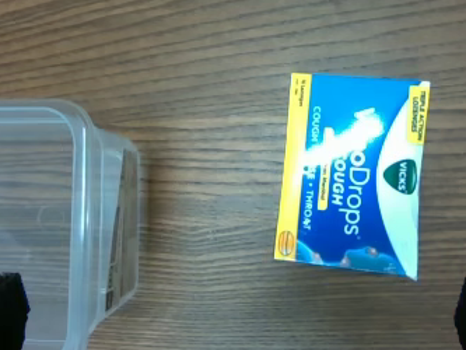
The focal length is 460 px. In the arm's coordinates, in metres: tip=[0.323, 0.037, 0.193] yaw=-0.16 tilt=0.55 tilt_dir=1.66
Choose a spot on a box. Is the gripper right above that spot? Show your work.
Box: pixel (356, 128)
Where the gripper would land: (281, 221)
Gap right in the image ≈ 0.044 m
Gap up in the image ≈ 0.055 m
Image right, in the arm's axes = (cos(yaw), sin(yaw)) = (cos(-0.16), sin(-0.16)) = (0.987, -0.159)
Image up, in the arm's axes = (-sin(yaw), cos(yaw)) = (0.159, 0.987)
Move = gap right × image right + gap up × image up = 0.044 × (0.987, -0.159) + 0.055 × (0.159, 0.987) = (0.052, 0.047) m
Target = tip + move = (0.323, 0.037) + (0.052, 0.047) = (0.375, 0.084) m
Distance to move = √(0.052² + 0.047²) = 0.070 m
Lined up (within 0.02 m)? 0.070 ≥ 0.02, so no
